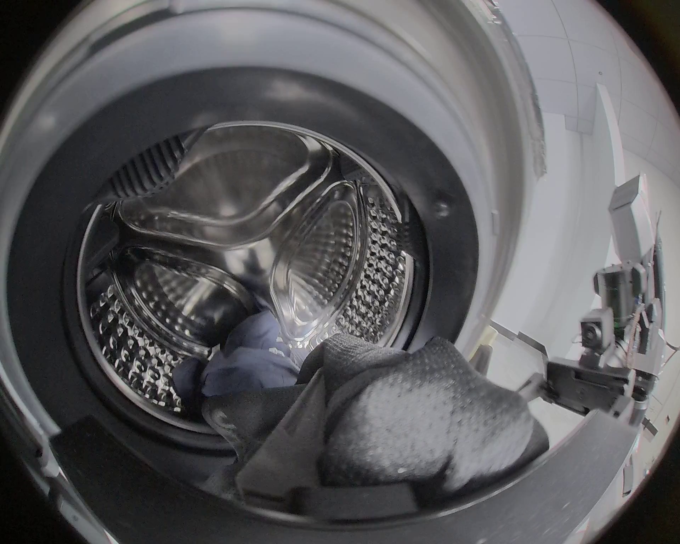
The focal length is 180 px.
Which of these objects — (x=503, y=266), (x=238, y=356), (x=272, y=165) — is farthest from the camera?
(x=272, y=165)

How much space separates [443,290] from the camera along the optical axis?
0.148m

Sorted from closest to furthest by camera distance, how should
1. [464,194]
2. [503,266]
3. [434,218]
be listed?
1. [464,194]
2. [434,218]
3. [503,266]

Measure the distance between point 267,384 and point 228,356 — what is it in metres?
0.064

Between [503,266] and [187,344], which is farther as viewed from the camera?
[187,344]

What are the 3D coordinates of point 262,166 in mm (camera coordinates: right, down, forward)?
(-130, -178, 271)

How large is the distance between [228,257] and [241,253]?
0.072ft

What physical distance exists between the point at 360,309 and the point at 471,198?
0.356m

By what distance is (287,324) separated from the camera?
39.3 centimetres

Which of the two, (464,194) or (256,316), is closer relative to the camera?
(464,194)

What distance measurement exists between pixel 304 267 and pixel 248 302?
0.433ft

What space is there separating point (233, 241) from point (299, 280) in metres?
0.157

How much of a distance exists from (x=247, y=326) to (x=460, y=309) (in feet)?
1.073

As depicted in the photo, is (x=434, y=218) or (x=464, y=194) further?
(x=434, y=218)

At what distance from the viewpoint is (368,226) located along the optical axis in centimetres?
40.0

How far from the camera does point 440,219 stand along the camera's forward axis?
10.1 cm

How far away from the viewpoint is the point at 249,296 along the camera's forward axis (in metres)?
0.323

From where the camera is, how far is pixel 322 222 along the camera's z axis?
36.7 cm

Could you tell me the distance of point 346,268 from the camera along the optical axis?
1.458 feet

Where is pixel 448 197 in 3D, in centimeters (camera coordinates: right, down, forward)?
(5.4, -3.7, 8.0)

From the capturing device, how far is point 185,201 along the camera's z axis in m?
0.225

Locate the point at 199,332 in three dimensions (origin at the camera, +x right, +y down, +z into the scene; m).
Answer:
(-0.312, 0.135, 0.336)

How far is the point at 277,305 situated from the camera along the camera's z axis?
35.4 cm
